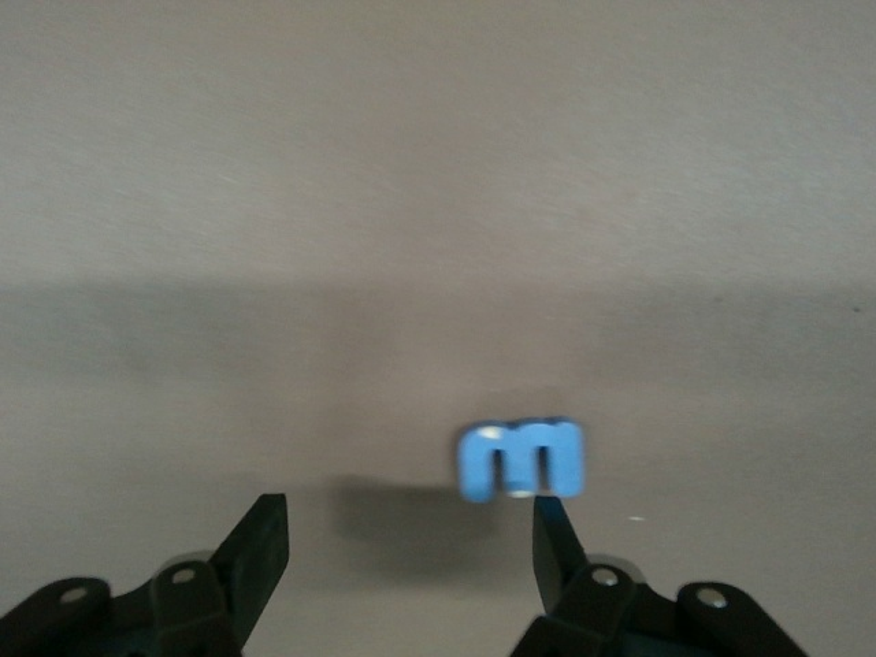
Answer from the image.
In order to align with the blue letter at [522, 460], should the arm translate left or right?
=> Right.
